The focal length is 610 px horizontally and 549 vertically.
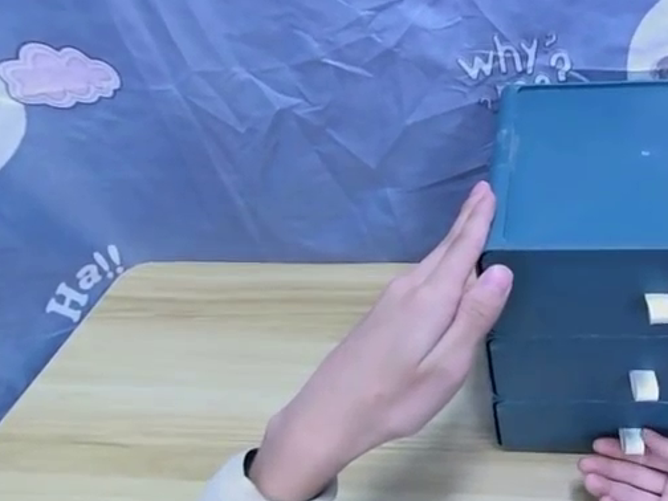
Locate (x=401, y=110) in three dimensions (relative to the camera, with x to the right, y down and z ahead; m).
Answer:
(0.057, -0.129, 0.525)

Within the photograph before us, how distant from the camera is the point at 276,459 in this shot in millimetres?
282

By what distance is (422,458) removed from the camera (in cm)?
45.5

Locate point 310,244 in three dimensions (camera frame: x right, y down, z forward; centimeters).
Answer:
(-2.1, -0.6, 64.8)

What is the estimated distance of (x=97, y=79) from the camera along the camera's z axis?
1.858 feet

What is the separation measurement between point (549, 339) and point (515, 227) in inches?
3.13

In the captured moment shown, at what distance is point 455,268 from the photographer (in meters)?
0.290

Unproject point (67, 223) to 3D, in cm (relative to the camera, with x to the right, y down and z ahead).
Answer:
(-24.3, -2.5, 66.1)

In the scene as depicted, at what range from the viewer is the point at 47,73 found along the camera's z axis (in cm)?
56.9

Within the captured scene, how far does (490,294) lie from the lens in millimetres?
279

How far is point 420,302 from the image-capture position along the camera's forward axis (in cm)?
28.1

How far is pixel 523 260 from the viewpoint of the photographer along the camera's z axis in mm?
300

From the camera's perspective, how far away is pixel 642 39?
433 millimetres

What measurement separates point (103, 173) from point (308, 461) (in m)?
0.445
